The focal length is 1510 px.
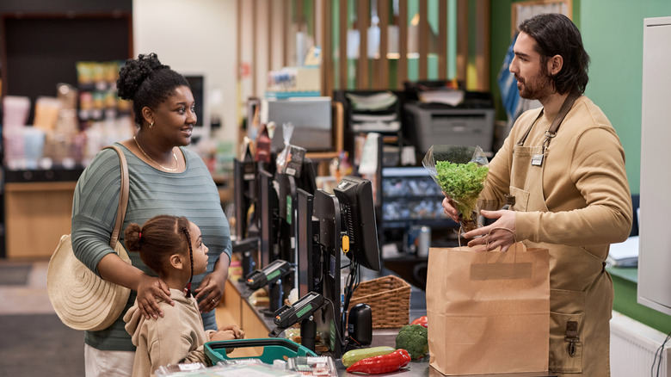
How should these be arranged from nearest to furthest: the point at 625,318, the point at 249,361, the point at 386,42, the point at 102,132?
the point at 249,361 → the point at 625,318 → the point at 386,42 → the point at 102,132

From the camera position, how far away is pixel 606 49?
827 centimetres

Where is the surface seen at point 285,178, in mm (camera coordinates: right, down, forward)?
(-220, -43, 6618)

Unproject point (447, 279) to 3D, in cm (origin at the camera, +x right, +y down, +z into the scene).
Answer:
(30, 25, 410)

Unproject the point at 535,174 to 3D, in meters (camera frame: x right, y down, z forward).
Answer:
(0.58, -0.04, 4.40)

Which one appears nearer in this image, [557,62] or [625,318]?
[557,62]

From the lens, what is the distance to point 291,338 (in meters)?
5.38

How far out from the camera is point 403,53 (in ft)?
39.1

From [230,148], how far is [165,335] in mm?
14193

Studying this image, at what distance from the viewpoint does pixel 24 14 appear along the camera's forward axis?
1923cm

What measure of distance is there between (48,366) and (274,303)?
4704 mm

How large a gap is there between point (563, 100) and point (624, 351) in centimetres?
313

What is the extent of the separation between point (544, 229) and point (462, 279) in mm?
278

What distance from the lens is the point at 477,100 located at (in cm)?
1070

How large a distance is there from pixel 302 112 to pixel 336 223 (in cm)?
486

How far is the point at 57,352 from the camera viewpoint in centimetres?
1129

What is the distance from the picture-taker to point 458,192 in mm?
4235

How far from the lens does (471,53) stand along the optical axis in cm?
1219

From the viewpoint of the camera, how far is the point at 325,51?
11.9m

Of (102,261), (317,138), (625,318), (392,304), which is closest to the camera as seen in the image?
(102,261)

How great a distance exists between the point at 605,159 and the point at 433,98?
6.48 meters

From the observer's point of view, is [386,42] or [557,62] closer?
[557,62]

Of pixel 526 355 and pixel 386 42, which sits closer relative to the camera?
pixel 526 355
